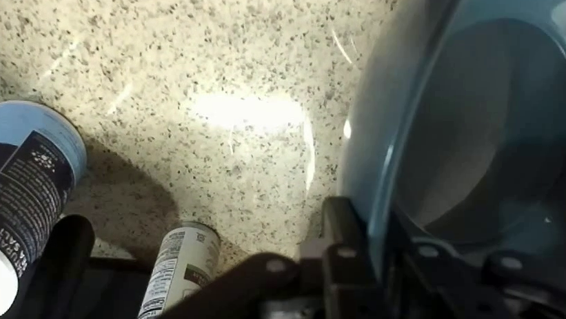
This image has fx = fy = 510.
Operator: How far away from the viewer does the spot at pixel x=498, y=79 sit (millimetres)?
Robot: 215
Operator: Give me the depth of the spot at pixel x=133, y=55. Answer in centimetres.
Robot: 36.8
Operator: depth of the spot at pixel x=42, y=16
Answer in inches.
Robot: 13.9
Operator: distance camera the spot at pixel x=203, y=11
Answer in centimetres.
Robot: 34.9
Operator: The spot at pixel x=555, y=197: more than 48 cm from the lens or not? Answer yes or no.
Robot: no
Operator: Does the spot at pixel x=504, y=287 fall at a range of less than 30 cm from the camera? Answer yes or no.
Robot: yes
